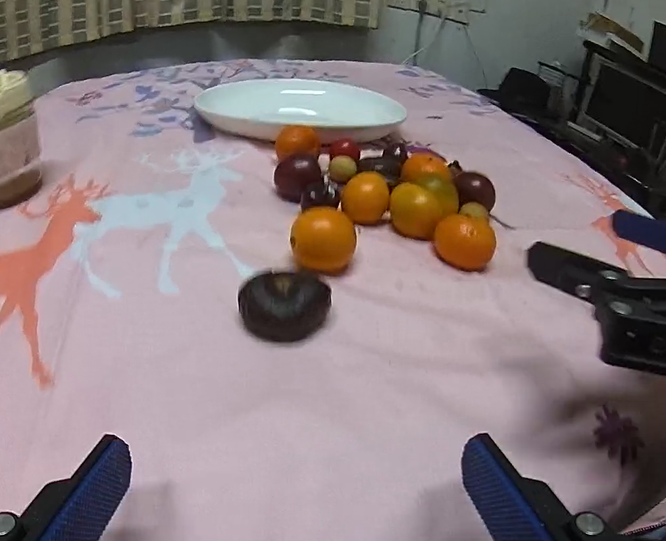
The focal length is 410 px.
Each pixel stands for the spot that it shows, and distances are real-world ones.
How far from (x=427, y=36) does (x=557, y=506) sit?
5.176 feet

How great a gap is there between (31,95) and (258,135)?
229 mm

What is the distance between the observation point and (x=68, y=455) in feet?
0.40

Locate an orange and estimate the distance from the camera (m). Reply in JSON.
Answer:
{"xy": [323, 239], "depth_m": 0.231}

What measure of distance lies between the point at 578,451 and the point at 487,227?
161mm

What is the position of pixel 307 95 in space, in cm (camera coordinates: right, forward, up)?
(-3.2, 55.7, 25.8)

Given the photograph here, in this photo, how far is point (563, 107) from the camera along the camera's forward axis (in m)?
1.49

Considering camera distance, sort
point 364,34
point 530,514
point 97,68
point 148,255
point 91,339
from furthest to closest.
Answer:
point 364,34 > point 97,68 > point 148,255 > point 91,339 > point 530,514

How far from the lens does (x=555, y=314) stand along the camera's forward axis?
0.24 m

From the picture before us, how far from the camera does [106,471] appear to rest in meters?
0.08

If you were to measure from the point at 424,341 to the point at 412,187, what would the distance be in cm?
12.5

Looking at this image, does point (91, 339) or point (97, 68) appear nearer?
point (91, 339)

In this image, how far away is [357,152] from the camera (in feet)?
1.22

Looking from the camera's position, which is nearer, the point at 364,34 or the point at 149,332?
the point at 149,332

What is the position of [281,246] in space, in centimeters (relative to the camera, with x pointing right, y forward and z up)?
(-3.3, 26.3, 1.6)

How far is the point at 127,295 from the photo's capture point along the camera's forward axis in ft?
0.68

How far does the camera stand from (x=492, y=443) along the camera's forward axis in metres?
0.10

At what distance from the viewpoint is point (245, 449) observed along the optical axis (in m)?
0.14
